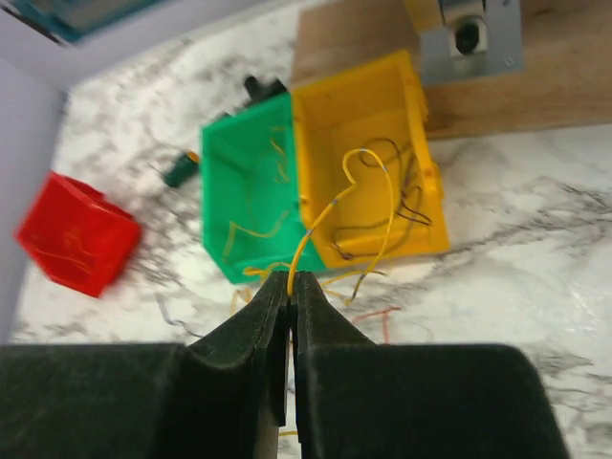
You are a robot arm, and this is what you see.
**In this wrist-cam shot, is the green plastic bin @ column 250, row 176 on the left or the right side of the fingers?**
That's left.

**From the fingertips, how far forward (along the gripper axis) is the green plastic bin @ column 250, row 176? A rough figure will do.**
About 29 centimetres.

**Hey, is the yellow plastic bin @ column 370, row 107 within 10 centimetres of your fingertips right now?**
no

